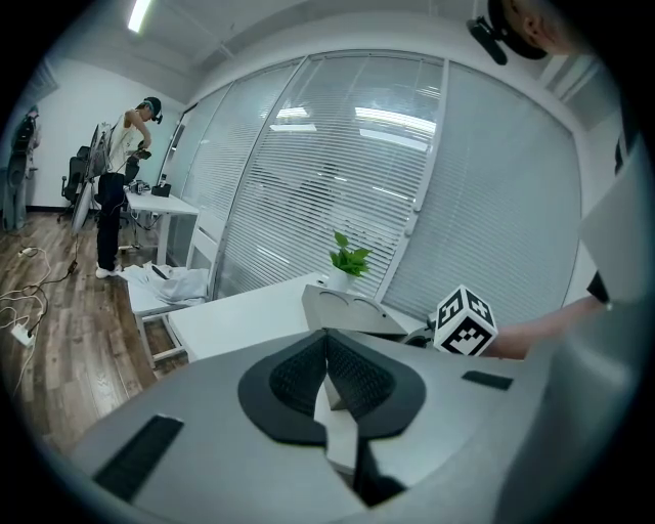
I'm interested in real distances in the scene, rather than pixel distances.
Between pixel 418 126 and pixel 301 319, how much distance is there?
37.49 inches

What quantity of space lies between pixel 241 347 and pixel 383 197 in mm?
709

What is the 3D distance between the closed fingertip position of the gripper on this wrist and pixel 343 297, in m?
0.325

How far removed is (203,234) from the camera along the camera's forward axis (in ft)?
2.389

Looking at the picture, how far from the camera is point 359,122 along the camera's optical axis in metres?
0.637

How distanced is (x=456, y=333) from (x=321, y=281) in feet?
1.758

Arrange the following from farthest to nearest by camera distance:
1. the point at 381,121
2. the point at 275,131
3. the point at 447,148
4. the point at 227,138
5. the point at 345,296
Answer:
the point at 227,138
the point at 275,131
the point at 381,121
the point at 447,148
the point at 345,296

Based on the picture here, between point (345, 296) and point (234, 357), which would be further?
point (345, 296)

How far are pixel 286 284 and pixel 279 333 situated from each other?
0.233 metres

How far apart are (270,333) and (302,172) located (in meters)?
0.788

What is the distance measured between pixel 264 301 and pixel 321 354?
0.948ft

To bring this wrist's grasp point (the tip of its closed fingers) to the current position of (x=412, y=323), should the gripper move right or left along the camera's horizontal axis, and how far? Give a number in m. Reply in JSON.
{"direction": "right", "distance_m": 0.335}

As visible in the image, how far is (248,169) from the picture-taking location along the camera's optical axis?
893 mm

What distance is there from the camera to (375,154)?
62.9 centimetres

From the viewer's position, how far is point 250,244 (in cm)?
91.2

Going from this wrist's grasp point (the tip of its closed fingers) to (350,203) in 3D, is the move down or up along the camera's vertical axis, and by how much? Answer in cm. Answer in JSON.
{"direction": "up", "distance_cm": 31.1}

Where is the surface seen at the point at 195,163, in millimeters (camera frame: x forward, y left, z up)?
(1147, 1337, 984)

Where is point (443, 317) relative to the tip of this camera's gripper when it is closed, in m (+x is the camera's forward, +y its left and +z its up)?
(0.074, -0.162, -0.033)

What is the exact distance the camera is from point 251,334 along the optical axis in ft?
0.762

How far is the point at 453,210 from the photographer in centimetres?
53.1

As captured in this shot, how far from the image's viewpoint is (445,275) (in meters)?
0.558

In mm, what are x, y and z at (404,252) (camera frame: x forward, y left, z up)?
(616, -336, 28)

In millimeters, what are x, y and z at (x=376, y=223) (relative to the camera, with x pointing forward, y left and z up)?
(650, -220, 155)

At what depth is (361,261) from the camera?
57.3 centimetres

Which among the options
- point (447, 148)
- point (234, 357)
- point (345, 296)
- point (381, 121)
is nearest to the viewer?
point (234, 357)

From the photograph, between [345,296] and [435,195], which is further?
[435,195]
